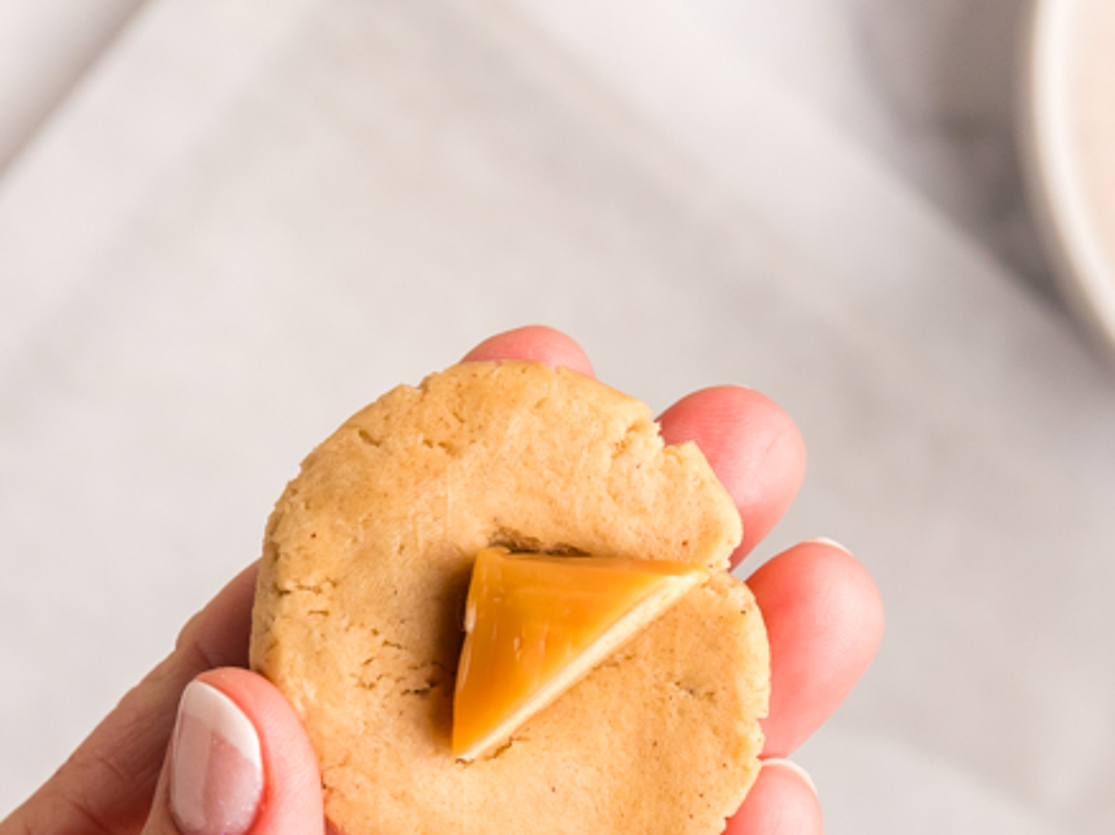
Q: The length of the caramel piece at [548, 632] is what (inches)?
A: 1.3 in
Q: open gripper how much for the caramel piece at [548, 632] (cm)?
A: 1.9 cm
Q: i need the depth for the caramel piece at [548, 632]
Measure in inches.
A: 12.6 in
